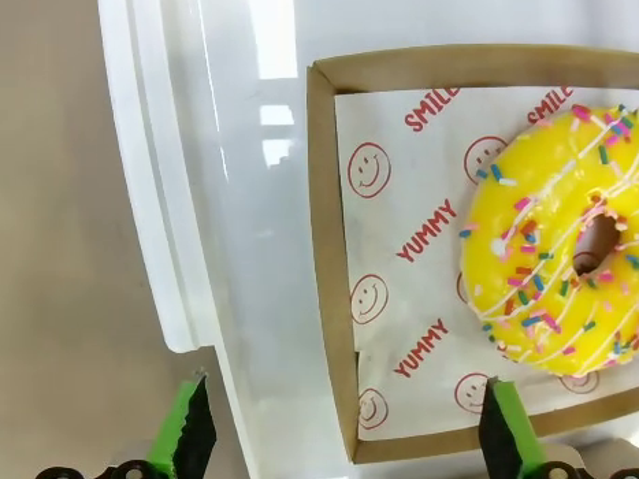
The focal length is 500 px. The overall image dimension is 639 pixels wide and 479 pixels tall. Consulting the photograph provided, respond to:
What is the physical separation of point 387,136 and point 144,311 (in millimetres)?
111

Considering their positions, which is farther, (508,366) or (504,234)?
(508,366)

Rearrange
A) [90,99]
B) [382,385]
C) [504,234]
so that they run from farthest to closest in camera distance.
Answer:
[382,385] > [90,99] > [504,234]

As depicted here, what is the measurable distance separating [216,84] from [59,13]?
7.0 centimetres

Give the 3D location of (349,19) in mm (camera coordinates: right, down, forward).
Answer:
(9, -69, 145)

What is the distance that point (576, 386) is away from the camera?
17.2cm

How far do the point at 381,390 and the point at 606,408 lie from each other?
0.302ft

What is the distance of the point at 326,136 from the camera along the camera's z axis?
0.480ft

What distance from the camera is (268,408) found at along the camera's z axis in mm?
182

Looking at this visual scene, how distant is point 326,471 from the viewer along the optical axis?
0.630 ft

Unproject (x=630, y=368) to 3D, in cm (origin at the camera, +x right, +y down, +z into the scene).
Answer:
(12.8, 5.2, 17.2)

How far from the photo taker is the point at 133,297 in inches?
7.10

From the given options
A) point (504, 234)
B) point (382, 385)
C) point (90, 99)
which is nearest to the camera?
point (504, 234)

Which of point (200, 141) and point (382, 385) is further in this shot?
point (382, 385)

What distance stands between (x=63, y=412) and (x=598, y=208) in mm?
228

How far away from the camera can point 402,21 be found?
14.5cm

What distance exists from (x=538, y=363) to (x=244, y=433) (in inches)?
4.28

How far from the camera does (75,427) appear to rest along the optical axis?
19.8 cm

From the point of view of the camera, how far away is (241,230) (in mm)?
163

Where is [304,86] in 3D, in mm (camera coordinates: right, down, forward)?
(-5, -48, 151)

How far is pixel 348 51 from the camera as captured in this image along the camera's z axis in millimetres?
148

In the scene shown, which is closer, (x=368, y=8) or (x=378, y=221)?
(x=368, y=8)

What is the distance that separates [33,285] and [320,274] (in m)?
0.121
